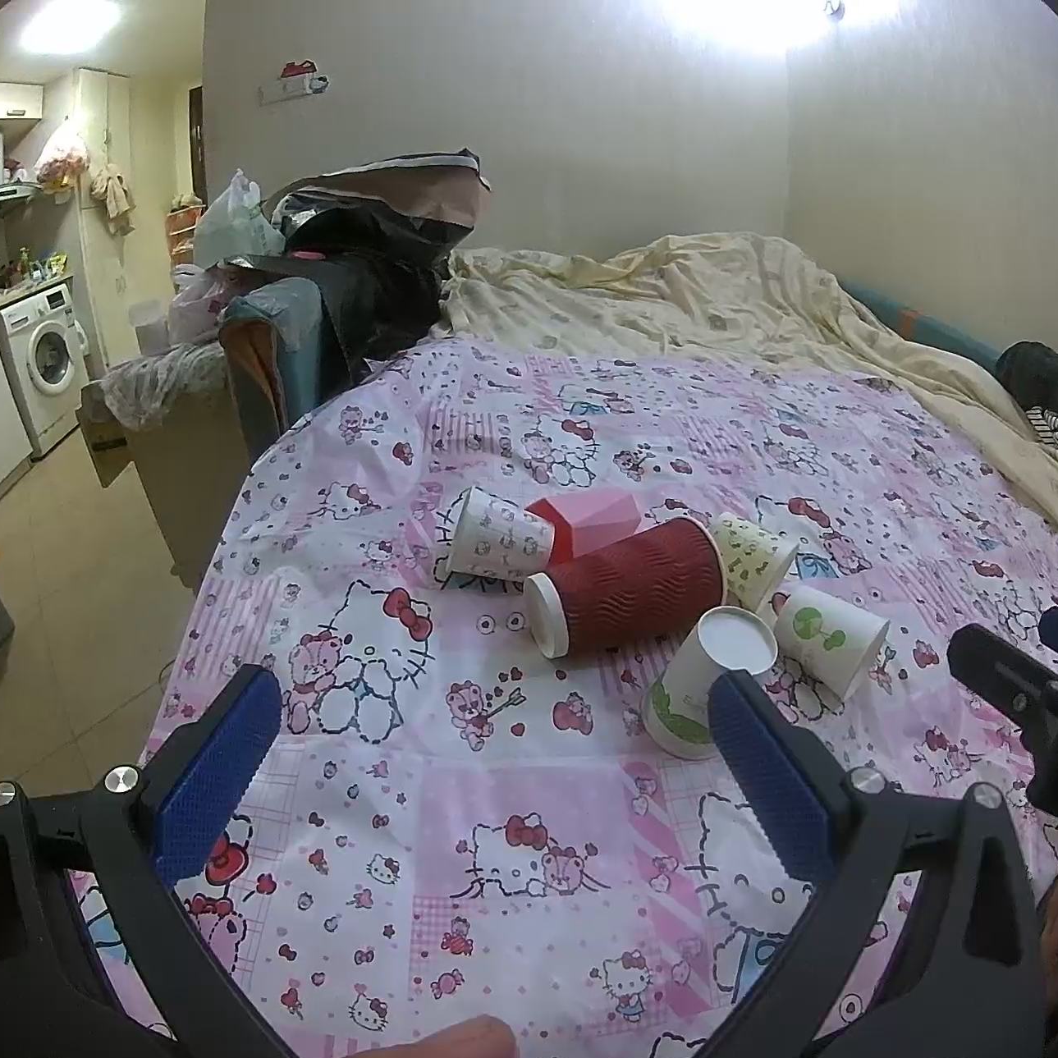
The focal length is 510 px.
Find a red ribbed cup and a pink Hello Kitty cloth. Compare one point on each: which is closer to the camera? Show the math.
Red ribbed cup: at (652, 583), depth ≈ 32.1 cm
Pink Hello Kitty cloth: at (460, 831), depth ≈ 23.8 cm
Comparison: 23.8 < 32.1
Answer: pink Hello Kitty cloth
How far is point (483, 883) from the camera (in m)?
0.211
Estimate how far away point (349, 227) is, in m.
0.990
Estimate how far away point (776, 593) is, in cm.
40.2
